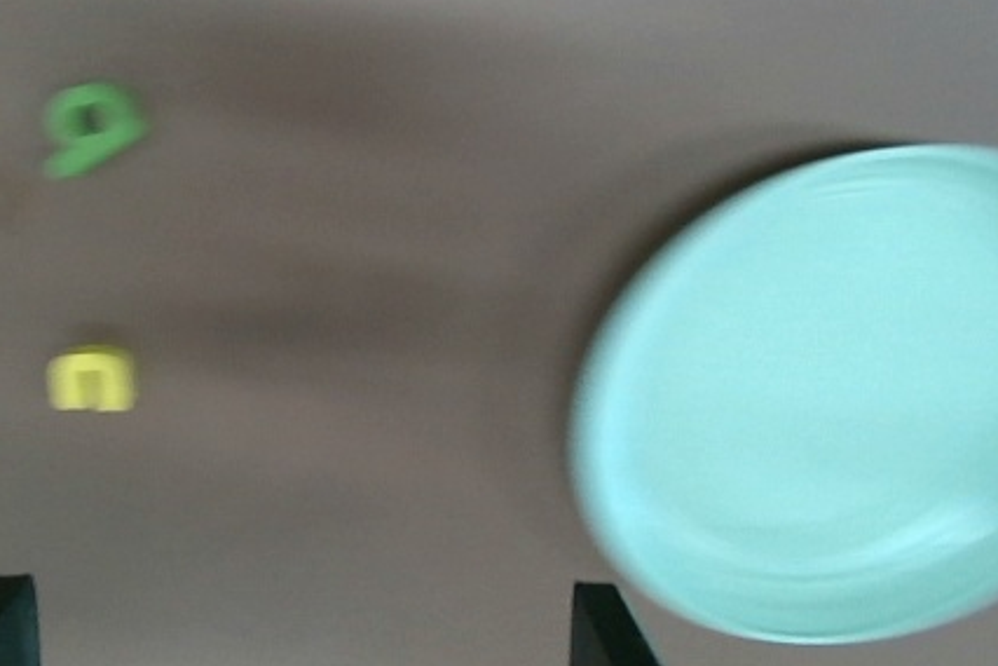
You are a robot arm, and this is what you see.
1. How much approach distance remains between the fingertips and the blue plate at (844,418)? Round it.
17 cm along the approach axis.
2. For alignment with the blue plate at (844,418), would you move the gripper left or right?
Right, no doubt.
